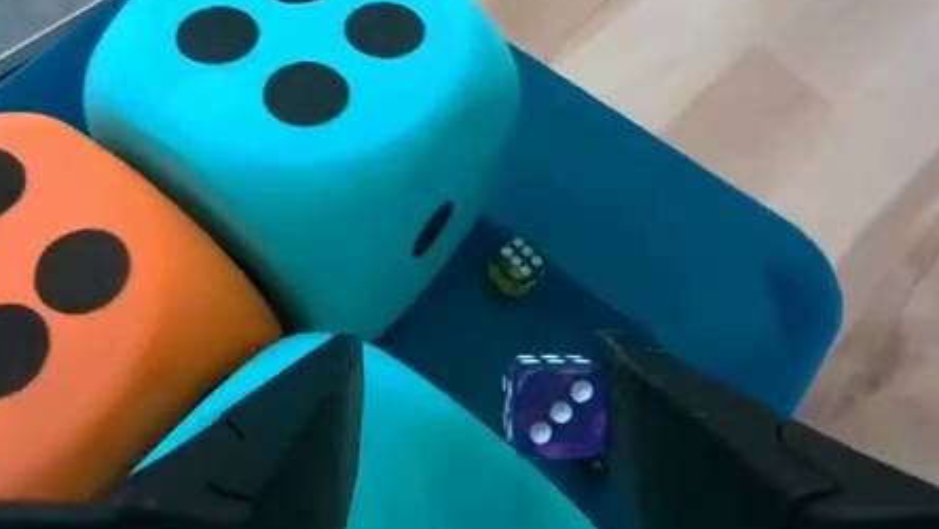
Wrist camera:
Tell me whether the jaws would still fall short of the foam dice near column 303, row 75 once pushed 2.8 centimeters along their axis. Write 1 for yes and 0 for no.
1
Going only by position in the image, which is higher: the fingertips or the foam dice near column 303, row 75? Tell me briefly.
In the image, the foam dice near column 303, row 75 appears higher than the fingertips.
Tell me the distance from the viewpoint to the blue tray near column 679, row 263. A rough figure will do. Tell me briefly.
18 centimeters or so.
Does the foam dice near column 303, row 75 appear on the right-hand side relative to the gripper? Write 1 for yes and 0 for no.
0
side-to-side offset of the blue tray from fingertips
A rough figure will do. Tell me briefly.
For the blue tray: 6 centimeters to the right.
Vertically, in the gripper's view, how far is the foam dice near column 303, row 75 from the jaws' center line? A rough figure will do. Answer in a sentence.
The foam dice near column 303, row 75 is 4 centimeters up.
